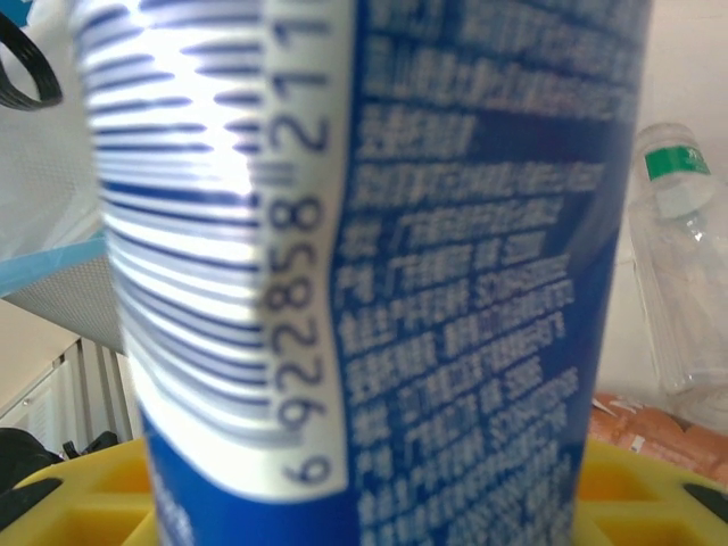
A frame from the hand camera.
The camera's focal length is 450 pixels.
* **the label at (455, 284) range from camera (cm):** 4.8
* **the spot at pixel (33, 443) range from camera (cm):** 33.1
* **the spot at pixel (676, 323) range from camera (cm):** 21.2
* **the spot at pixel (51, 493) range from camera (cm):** 5.9
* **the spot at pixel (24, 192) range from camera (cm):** 27.3
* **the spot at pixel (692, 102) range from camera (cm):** 36.2
